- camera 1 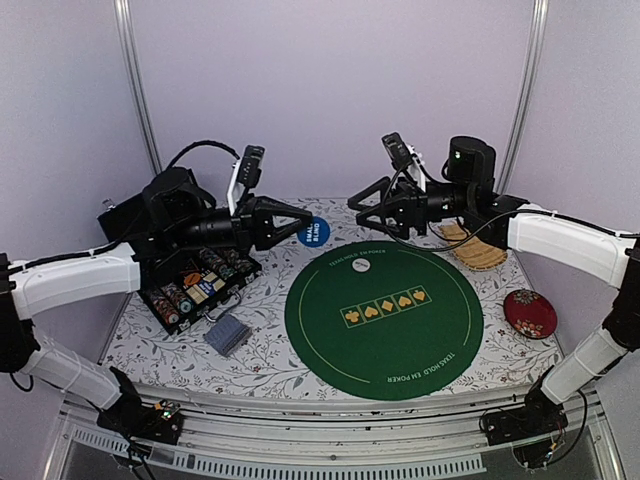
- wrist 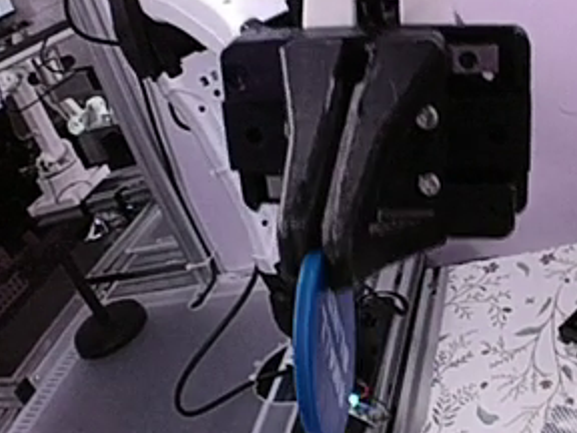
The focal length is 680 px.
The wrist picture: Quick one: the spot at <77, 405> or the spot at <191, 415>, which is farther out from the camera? That would be the spot at <77, 405>.
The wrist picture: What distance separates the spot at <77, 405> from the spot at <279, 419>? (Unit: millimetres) Close to 303mm.
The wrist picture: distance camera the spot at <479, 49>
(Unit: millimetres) Roughly 208mm.
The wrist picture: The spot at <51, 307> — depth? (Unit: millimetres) That's 3194mm.
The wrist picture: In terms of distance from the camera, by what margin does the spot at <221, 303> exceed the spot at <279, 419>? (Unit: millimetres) The spot at <221, 303> sits 236mm further back.
